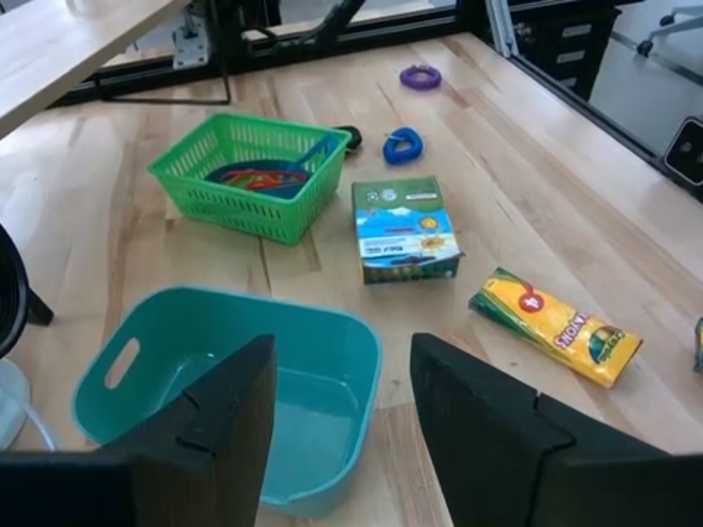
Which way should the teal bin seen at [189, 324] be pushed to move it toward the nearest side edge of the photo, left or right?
left
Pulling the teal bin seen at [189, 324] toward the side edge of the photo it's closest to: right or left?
left
